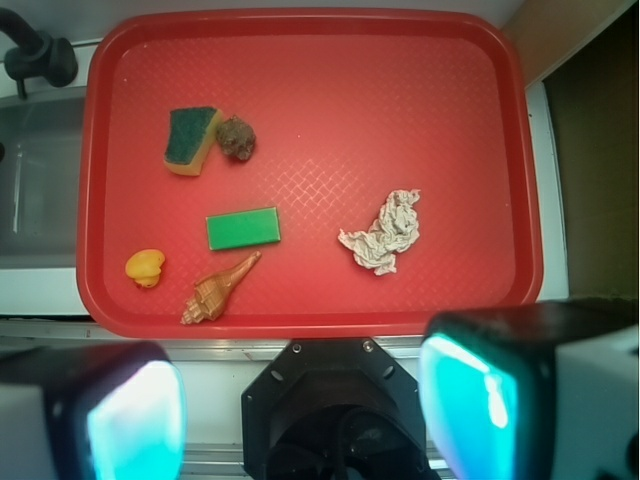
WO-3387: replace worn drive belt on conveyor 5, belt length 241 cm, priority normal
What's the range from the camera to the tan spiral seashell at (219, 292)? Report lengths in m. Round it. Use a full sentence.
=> The distance from the camera to the tan spiral seashell at (219, 292) is 0.26 meters.
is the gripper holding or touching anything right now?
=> No, the gripper isn't holding or touching anything.
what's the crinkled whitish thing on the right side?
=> A crumpled piece of paper
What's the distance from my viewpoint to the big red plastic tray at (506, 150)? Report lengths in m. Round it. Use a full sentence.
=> By my estimate, the big red plastic tray at (506, 150) is 0.30 meters from the camera.
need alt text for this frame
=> Several small objects spread out on a tray next to a sink, seen from above.
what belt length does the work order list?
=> 241 cm
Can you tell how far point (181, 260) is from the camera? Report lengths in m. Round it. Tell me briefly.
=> Measured from the camera, point (181, 260) is 0.29 meters away.
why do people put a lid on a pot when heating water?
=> The lid traps heat and steam, so the water boils faster.
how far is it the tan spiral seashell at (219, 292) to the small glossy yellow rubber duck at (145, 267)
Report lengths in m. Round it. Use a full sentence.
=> Taking depth into account, the tan spiral seashell at (219, 292) and the small glossy yellow rubber duck at (145, 267) are 0.07 meters apart.
